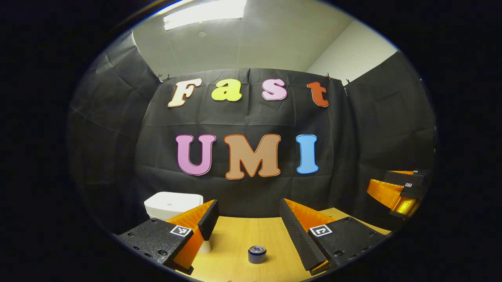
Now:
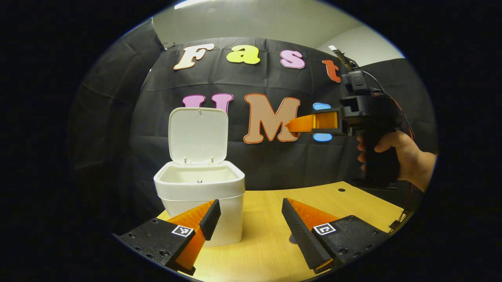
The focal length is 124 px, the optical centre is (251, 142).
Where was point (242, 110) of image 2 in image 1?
[223, 150]
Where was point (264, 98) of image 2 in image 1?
[243, 138]
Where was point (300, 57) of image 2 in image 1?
[282, 85]
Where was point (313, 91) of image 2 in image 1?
[296, 122]
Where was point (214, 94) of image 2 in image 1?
[200, 135]
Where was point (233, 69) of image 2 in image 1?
[217, 108]
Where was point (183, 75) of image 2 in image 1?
[176, 113]
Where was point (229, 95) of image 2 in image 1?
[213, 136]
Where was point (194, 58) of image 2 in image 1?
[184, 95]
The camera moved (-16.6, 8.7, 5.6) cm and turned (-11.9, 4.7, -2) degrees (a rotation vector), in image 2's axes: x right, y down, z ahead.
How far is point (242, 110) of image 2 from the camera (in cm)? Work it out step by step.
In image 1: (223, 150)
Lens distortion: too large to triangulate
Estimated depth ≈ 63.8 cm
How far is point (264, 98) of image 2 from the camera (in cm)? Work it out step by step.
In image 1: (243, 138)
Lens distortion: too large to triangulate
Estimated depth ≈ 60.7 cm
